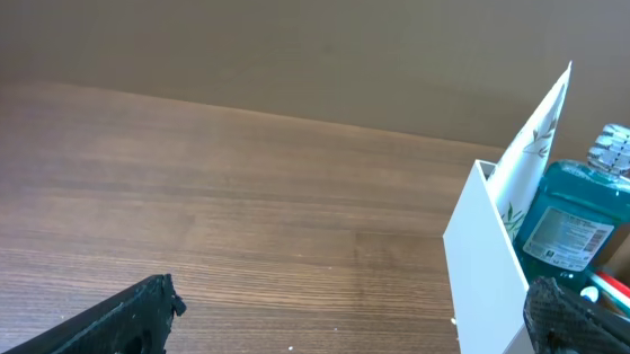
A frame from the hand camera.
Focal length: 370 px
Relative to my gripper, is the blue Listerine mouthwash bottle on the left or the right?
right
0.08 metres forward along the gripper axis — would that still leave it short of the blue Listerine mouthwash bottle?
Yes.
